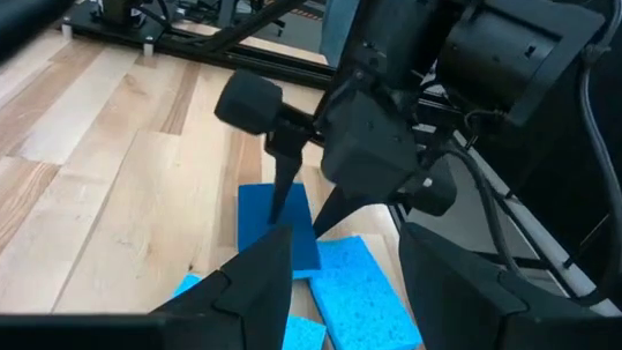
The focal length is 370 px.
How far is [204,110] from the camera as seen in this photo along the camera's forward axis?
478 mm

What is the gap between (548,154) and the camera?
7.263 ft

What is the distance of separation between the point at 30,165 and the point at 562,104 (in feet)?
8.375

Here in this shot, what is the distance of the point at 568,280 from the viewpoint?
193.1cm

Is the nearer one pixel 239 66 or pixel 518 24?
pixel 518 24

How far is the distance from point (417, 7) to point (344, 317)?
0.208 metres

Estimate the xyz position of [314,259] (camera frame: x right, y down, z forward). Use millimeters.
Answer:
(3, 67, 296)

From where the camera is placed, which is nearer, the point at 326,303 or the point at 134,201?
the point at 326,303

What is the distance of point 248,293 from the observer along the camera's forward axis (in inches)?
2.54

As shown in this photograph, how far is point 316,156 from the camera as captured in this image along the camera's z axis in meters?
0.467

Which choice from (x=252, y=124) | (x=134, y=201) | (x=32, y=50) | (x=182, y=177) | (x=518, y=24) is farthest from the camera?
(x=32, y=50)

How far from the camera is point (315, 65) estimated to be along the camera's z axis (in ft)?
2.196

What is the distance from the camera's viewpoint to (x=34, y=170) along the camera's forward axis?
1.041 feet

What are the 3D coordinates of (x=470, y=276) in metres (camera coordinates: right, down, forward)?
(0.030, 0.019, 0.071)

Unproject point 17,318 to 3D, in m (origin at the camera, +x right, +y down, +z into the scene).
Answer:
(-0.028, 0.014, 0.035)

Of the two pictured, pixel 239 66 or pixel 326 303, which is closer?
pixel 326 303

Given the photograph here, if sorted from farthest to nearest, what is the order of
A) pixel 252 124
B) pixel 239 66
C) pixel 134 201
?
pixel 239 66 > pixel 134 201 > pixel 252 124

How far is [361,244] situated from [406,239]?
0.794 feet

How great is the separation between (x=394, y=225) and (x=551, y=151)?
7.411 feet

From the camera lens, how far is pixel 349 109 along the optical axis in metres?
0.214

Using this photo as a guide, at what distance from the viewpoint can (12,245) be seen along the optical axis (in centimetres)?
25.6

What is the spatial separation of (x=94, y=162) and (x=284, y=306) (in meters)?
0.325

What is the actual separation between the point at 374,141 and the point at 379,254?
174 mm
